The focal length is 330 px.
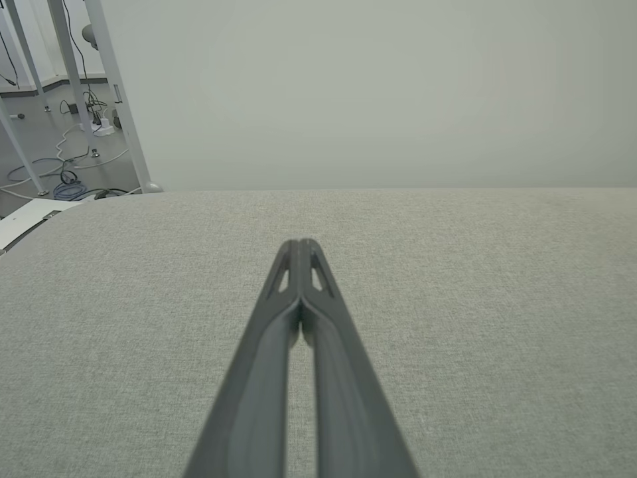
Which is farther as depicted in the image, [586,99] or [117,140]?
[117,140]

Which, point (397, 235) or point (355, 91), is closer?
point (397, 235)

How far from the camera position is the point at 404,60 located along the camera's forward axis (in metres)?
0.561

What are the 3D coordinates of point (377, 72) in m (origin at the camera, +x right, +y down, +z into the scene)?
(0.104, -0.296, 0.571)

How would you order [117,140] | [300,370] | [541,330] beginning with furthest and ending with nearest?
[117,140], [541,330], [300,370]

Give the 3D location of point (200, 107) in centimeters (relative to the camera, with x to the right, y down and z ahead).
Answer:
(-22.9, -25.6, 59.9)

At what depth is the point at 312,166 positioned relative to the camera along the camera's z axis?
68.2 cm

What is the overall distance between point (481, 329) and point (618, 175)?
70.1 cm

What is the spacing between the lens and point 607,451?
0.675 feet

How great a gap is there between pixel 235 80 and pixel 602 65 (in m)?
0.645

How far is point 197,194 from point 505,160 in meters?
0.608

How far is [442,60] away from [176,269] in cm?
55.1

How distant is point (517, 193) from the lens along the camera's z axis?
0.477 m

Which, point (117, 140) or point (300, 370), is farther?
point (117, 140)

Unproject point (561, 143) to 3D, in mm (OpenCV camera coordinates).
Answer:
(476, -190, 662)

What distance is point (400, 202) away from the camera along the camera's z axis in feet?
1.421

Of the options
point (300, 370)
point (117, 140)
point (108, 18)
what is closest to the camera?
point (300, 370)

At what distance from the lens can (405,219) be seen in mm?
393

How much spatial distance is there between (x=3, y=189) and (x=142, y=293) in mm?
1403

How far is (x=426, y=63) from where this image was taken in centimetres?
56.5

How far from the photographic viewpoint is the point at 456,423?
0.704 ft

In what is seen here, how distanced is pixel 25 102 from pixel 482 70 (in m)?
2.989

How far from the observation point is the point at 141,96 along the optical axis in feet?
1.909
